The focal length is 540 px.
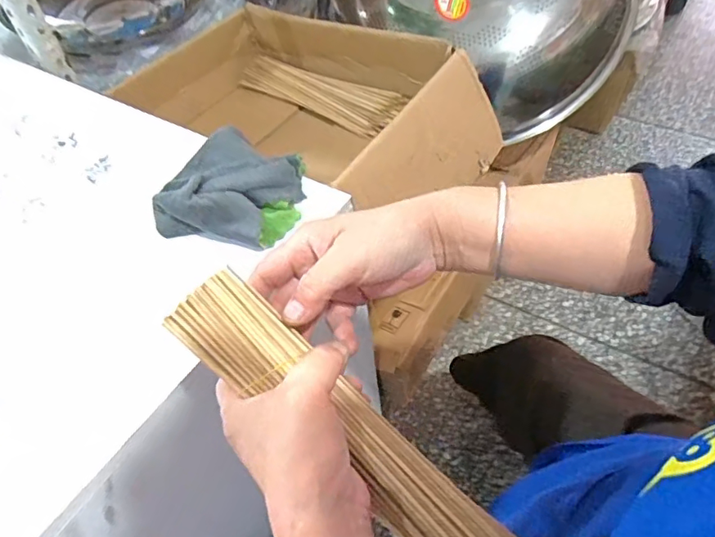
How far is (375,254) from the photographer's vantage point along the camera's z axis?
1.053 ft

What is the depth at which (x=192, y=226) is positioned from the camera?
0.495 meters

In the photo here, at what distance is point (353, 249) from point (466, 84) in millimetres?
464

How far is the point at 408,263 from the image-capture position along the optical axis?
33.5 centimetres

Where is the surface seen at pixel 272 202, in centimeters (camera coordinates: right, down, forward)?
(-8.0, -6.2, 50.9)

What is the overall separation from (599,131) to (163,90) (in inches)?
51.23

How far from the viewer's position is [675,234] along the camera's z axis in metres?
0.316

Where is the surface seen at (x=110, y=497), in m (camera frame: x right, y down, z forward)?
(-0.180, 0.167, 0.394)

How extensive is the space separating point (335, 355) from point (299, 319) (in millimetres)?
33

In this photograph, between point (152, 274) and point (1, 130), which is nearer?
point (152, 274)

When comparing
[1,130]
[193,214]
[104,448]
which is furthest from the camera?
[1,130]

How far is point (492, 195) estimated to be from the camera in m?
0.351

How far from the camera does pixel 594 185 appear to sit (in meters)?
0.347

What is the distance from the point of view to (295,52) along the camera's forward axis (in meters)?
0.898

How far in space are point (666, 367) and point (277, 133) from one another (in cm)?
90.1

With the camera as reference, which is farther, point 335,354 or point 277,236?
point 277,236

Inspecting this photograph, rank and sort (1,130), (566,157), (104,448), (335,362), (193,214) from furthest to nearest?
(566,157), (1,130), (193,214), (104,448), (335,362)

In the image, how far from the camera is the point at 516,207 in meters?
0.343

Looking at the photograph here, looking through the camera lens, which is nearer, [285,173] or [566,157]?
[285,173]

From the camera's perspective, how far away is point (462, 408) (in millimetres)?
1133

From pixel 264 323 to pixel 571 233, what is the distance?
0.196 metres

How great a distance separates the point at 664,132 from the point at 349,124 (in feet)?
4.222

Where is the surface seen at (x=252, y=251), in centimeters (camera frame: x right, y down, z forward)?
(-9.4, -1.5, 48.4)
